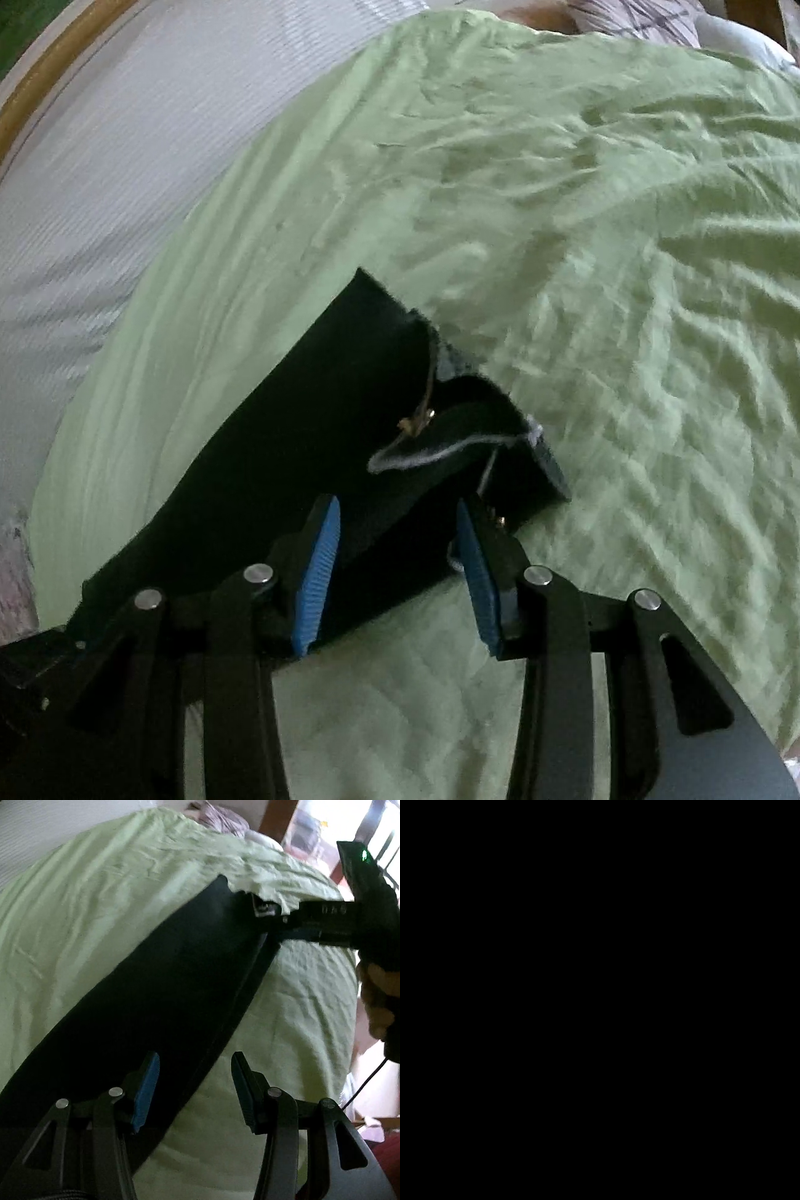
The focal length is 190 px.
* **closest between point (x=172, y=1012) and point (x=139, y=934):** point (x=172, y=1012)
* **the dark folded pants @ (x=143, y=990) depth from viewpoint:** 6.9 in
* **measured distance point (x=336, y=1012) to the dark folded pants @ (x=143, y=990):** 9.2 in
